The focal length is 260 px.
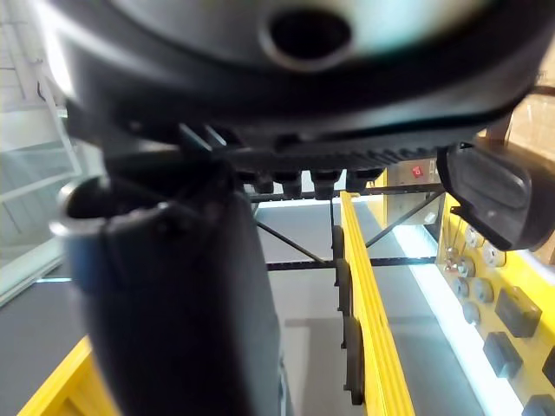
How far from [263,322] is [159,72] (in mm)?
59

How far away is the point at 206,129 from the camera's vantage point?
0.057 meters

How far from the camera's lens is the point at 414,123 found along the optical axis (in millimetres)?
55

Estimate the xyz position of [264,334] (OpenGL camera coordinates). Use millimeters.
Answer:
(-5, -32, -68)

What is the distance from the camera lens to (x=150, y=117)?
0.052m

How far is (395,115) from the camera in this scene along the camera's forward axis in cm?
5.3

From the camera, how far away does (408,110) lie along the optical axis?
52 mm

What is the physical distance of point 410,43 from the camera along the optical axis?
1.71 inches

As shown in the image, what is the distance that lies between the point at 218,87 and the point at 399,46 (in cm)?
3.2

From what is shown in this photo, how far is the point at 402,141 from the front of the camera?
0.059m

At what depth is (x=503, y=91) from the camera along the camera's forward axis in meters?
0.051

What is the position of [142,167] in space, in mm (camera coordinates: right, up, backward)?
(-30, 10, -56)

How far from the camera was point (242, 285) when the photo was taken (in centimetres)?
5.8

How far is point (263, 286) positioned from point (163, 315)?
0.091 feet

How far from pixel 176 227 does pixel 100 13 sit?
0.037 meters

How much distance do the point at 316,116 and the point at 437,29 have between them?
0.077 ft

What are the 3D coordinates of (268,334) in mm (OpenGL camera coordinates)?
(-4, -33, -70)

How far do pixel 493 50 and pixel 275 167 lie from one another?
0.165ft
